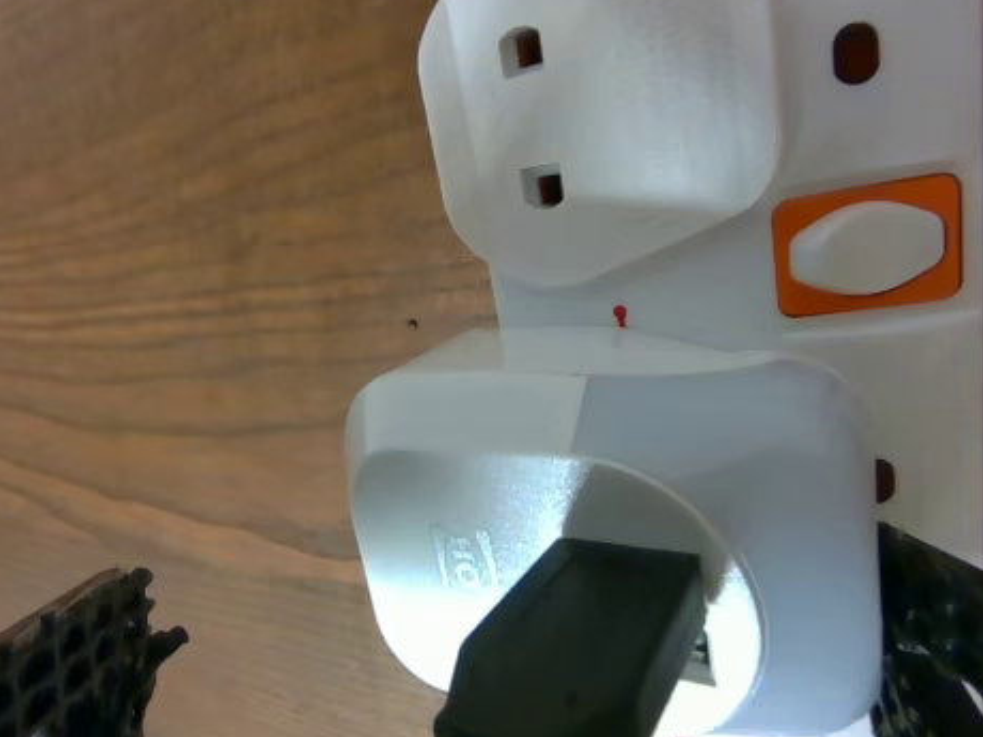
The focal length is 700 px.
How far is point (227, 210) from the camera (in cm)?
17.0
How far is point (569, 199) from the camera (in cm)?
9.7
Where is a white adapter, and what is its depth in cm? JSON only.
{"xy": [710, 124], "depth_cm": 8.4}
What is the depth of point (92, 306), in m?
0.210
